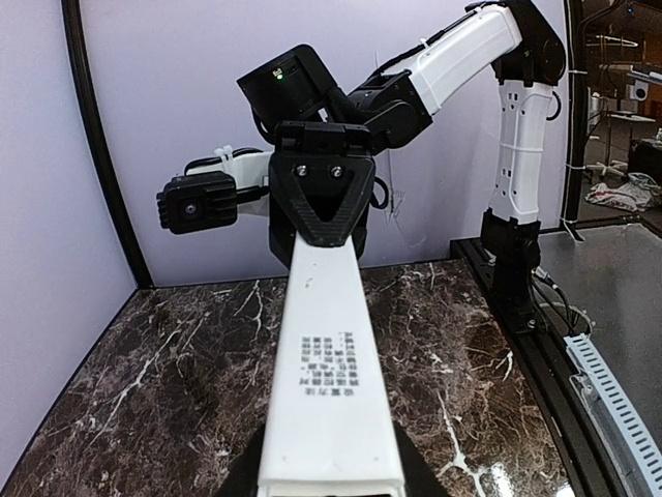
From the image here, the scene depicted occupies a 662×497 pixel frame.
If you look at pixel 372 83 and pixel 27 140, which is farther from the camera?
pixel 27 140

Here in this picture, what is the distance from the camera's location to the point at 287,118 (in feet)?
0.905

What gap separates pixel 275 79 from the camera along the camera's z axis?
258 mm

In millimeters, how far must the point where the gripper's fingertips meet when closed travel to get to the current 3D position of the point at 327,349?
27

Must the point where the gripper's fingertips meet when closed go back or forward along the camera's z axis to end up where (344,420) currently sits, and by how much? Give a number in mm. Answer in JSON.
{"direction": "back", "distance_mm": 20}

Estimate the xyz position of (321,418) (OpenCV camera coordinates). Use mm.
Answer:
(0, 37, 72)

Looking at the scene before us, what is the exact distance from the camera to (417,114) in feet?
1.013

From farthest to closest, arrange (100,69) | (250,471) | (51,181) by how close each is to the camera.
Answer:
1. (100,69)
2. (51,181)
3. (250,471)

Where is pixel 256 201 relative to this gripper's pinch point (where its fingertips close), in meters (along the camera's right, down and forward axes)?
(-0.051, -0.089, 0.161)

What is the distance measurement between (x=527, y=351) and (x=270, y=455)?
47.6cm

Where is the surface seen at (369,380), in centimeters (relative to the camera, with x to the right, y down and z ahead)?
(1.2, 3.3, 8.5)

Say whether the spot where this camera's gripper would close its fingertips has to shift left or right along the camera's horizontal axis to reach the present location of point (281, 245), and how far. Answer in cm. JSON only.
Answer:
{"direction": "left", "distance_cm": 2.8}

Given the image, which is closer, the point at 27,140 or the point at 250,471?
the point at 250,471

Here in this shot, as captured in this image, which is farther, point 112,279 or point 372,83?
point 112,279

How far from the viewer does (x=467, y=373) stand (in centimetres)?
41.7

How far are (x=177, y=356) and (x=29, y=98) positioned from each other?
1.793 feet

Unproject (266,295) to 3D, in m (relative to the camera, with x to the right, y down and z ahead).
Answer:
(-0.105, 0.084, 0.652)

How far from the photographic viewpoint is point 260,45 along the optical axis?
578mm

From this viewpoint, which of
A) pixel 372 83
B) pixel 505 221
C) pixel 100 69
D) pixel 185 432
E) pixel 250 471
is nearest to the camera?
pixel 250 471

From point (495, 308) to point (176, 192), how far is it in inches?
19.39

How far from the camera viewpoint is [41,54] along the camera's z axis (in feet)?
1.534

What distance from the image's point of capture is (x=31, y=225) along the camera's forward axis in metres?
0.472

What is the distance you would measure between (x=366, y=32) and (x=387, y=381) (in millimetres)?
578

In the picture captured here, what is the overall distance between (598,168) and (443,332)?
396.2cm

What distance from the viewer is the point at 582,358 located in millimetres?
379

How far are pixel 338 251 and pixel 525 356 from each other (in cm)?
39.9

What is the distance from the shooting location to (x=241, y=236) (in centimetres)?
75.0
